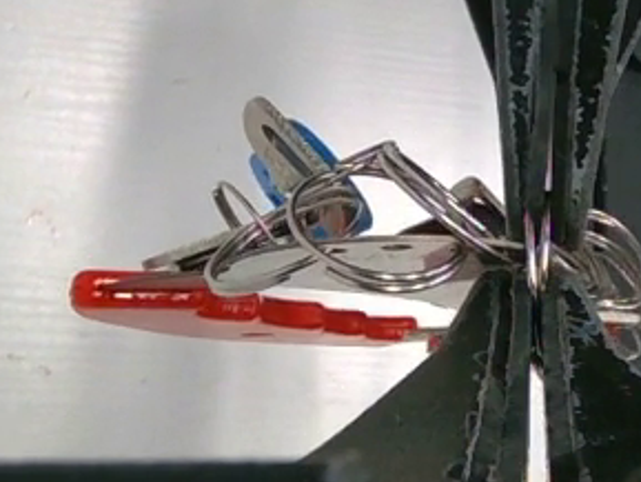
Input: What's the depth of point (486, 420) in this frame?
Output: 0.088 m
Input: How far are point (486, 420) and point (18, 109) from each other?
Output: 0.329 m
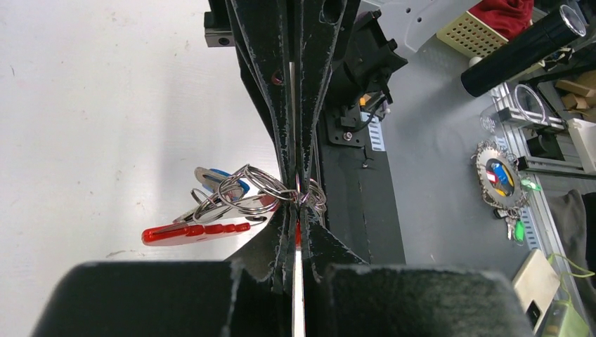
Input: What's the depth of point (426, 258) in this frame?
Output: 0.493 m
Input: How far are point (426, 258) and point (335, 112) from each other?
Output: 0.278 m
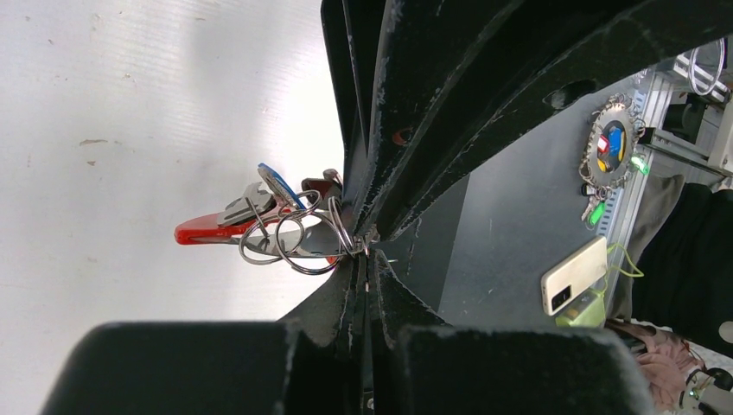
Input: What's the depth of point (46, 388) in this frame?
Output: 0.302 m
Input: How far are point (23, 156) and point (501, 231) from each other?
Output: 0.519 m
